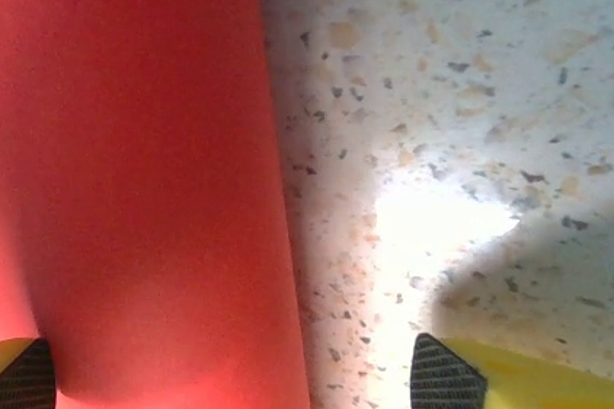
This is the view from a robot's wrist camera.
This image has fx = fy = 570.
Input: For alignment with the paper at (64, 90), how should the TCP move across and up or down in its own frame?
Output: 0.8 inches left; 1.9 inches up
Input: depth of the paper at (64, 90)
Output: 2.6 inches
